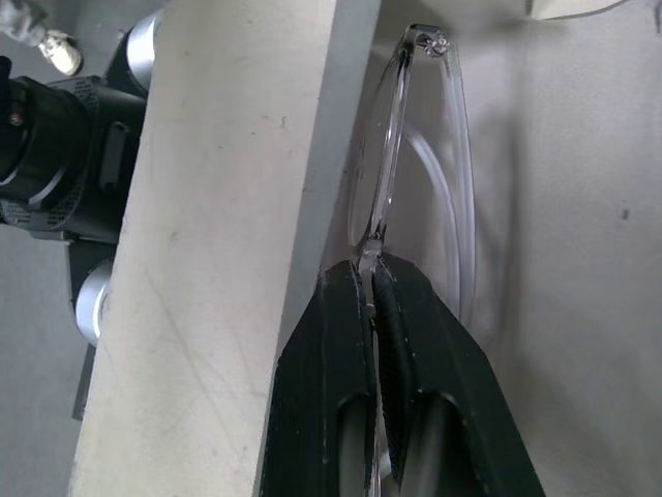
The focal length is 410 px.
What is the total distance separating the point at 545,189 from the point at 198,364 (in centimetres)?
9.7

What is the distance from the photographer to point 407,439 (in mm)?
64

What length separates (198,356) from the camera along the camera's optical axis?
0.340ft

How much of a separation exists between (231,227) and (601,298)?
0.088 metres

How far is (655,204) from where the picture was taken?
8.9 cm

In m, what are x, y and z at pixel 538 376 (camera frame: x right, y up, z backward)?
(0.049, -0.029, -0.092)

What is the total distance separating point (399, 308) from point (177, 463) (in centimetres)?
7.3

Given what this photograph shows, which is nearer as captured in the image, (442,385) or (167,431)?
(442,385)

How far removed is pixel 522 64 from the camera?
0.107 meters

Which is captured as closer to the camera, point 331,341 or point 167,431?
point 331,341

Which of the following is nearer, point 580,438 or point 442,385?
point 442,385

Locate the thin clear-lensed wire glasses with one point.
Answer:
(386,176)

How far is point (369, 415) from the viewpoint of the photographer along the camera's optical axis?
0.063 m

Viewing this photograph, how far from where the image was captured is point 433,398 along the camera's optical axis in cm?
6.0

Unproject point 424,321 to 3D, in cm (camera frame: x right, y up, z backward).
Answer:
(1.7, -1.3, -7.1)

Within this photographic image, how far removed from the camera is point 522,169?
0.340ft

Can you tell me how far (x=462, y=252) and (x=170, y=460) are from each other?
9.1 cm

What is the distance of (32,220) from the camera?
301mm
